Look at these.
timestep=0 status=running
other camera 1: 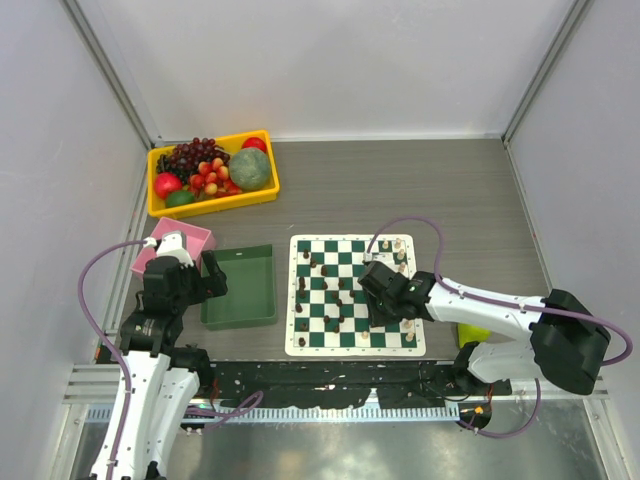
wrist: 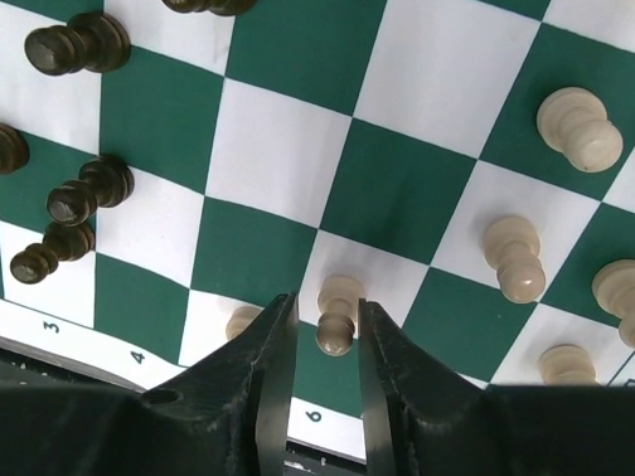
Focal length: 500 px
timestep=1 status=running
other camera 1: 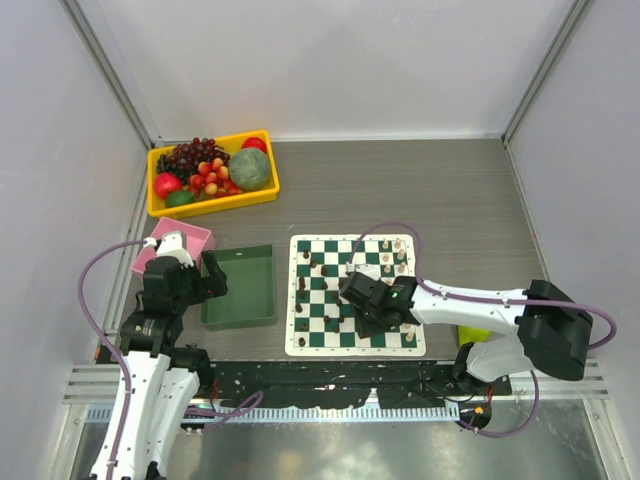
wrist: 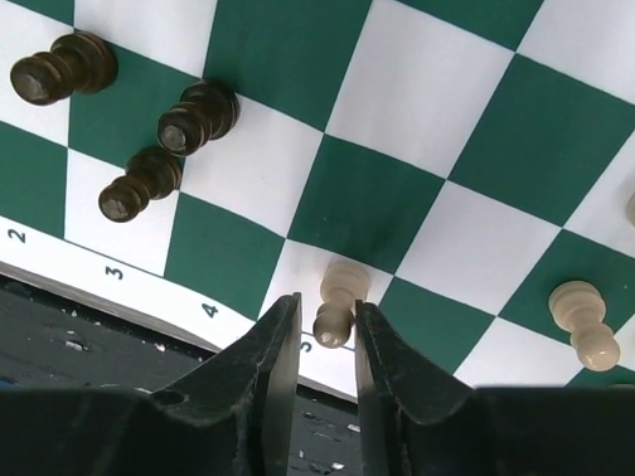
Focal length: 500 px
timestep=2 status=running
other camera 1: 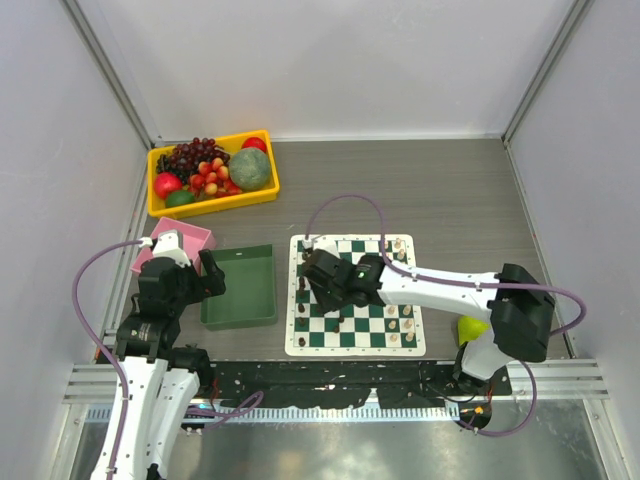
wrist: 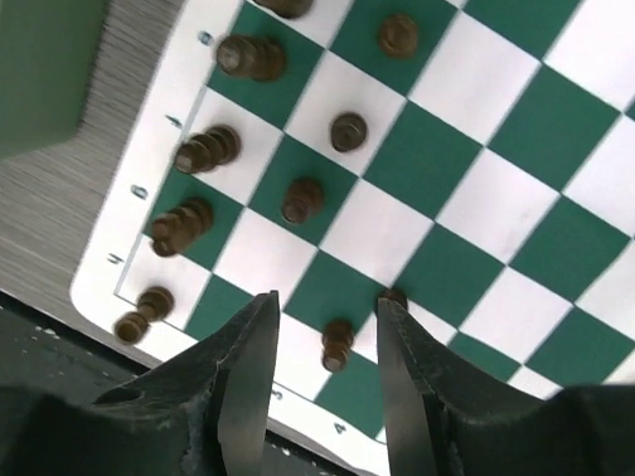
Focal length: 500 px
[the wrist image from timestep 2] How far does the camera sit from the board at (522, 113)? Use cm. Along the camera's viewing axis, the board at (522, 113) is 19.1 cm out.
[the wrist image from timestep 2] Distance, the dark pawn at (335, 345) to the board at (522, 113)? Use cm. The distance of the dark pawn at (335, 345) from the board at (522, 113) is about 12.2 cm.
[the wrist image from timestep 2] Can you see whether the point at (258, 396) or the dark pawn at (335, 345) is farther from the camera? Comparing how far the point at (258, 396) and the dark pawn at (335, 345) are from the camera, the farther is the dark pawn at (335, 345).
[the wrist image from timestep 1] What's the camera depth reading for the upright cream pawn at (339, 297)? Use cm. The estimated depth of the upright cream pawn at (339, 297) from the camera is 15.2 cm.
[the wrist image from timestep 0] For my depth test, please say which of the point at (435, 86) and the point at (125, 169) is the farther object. Of the two, the point at (435, 86) and the point at (125, 169), the farther is the point at (125, 169).
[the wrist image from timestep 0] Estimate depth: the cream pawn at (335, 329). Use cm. The z-distance from the camera to the cream pawn at (335, 329) is 14.2 cm.
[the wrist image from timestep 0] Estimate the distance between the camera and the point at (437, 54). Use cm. The point at (437, 54) has a depth from the camera of 12.6 cm.
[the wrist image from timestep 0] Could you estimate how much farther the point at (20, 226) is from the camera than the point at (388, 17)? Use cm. The depth offset of the point at (20, 226) relative to the point at (388, 17) is 5.3 cm.
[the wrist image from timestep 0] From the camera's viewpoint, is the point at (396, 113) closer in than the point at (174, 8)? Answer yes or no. No
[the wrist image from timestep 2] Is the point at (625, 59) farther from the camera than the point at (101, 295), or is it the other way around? For the point at (625, 59) versus the point at (101, 295), the deeper object is the point at (101, 295).
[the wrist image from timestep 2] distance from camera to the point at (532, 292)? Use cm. Measured from the camera, the point at (532, 292) is 21.3 cm away.
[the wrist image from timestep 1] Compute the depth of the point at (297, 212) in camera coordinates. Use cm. In camera coordinates, the point at (297, 212) has a depth of 15.3 cm.
